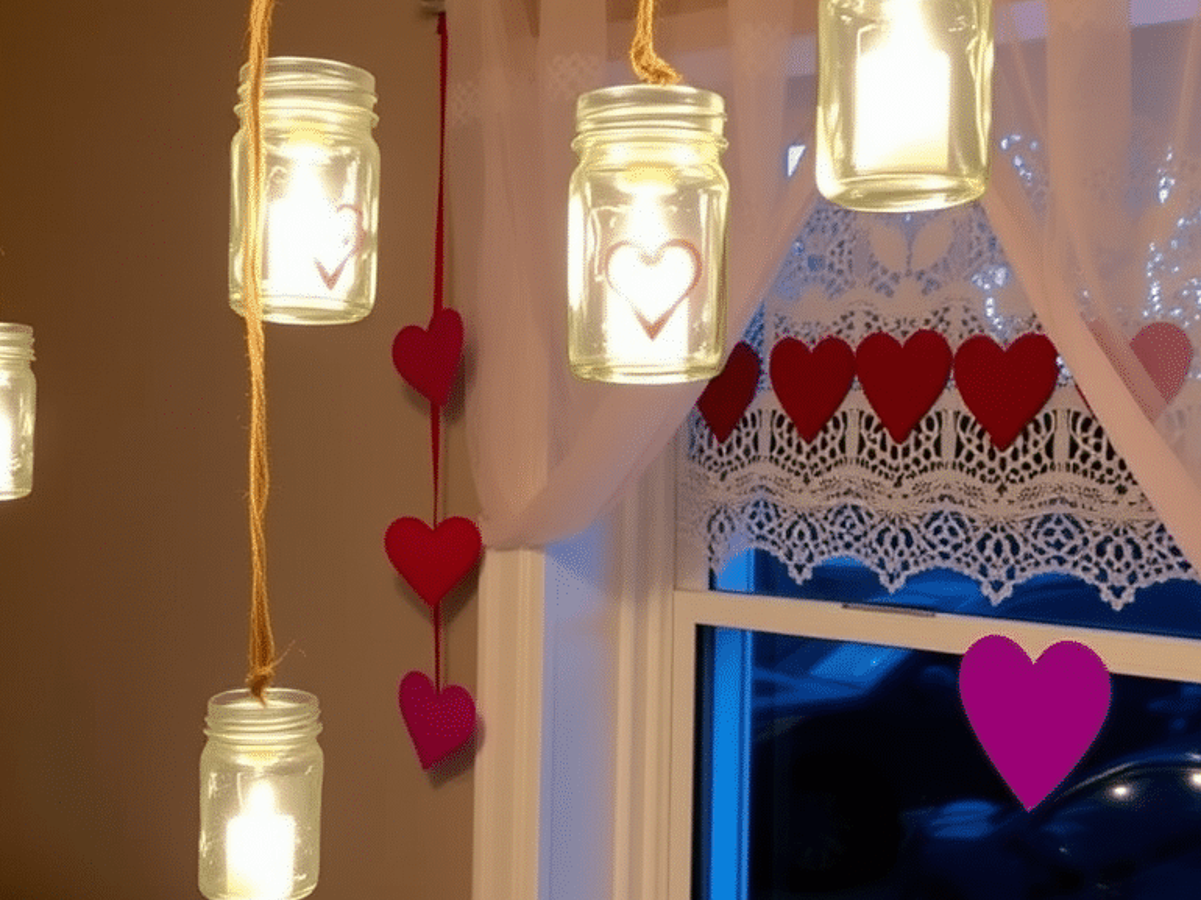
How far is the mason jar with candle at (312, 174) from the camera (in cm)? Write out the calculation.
Edges: (307, 57), (302, 324)
Physical size ≈ 17.2 cm
Size in the image = √((307 - 302)² + (324 - 57)²) = 267 px
Focal length ≈ 1730 px
Depth = focal length × physical size / size in the image = 1730 × 17.2 / 267 = 111.4 cm
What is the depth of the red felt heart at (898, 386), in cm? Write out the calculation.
Edges: (898, 340), (898, 443)
Physical size ≈ 10.9 cm
Size in the image = 443 - 340 = 103 px
Depth = focal length × physical size / size in the image = 1730 × 10.9 / 103 = 183.1 cm
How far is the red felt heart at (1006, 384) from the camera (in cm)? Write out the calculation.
Edges: (996, 341), (996, 447)
Physical size ≈ 10.7 cm
Size in the image = 447 - 341 = 106 px
Depth = focal length × physical size / size in the image = 1730 × 10.7 / 106 = 174.6 cm
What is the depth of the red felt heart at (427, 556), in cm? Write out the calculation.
Edges: (384, 547), (482, 547)
Physical size ≈ 12.1 cm
Size in the image = 482 - 384 = 98 px
Depth = focal length × physical size / size in the image = 1730 × 12.1 / 98 = 213.6 cm
